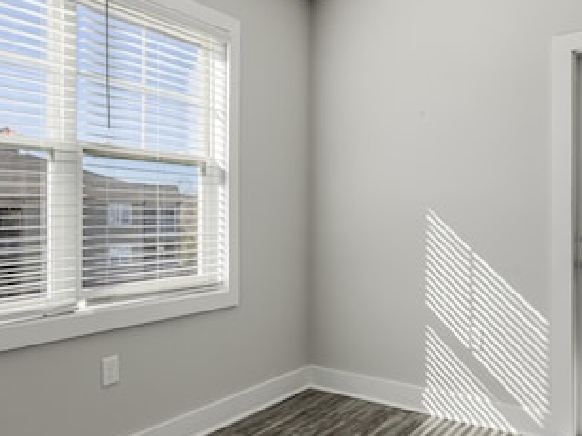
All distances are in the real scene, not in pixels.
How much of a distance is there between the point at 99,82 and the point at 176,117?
0.50 metres

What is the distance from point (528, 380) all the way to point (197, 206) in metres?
2.06

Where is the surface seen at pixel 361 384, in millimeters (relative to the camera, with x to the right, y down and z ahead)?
(469, 1102, 3670)

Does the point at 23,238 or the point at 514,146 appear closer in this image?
the point at 23,238

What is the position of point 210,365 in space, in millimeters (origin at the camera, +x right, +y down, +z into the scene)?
(-454, 835, 3146)

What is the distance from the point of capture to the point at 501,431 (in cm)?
309

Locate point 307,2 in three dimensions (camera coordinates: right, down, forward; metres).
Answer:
(0.11, -1.50, 3.92)

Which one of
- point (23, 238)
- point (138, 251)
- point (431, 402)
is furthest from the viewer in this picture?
point (431, 402)

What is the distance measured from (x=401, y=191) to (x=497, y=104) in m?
0.76

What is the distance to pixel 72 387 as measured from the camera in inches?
96.2

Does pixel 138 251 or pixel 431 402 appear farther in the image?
pixel 431 402

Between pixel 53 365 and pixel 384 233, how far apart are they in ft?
6.88

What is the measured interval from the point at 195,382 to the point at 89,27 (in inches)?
73.7

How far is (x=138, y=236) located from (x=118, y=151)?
0.44m

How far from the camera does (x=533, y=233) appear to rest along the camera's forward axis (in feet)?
9.87

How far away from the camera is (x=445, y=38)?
131 inches

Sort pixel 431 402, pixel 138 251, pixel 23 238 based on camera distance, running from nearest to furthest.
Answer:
pixel 23 238
pixel 138 251
pixel 431 402

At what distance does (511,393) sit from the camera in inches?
121

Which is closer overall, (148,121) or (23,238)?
(23,238)

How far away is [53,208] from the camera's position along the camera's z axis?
7.99ft

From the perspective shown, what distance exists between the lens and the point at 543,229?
2979 mm

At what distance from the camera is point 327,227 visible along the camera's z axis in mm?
3863

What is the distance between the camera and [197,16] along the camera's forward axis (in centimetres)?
304
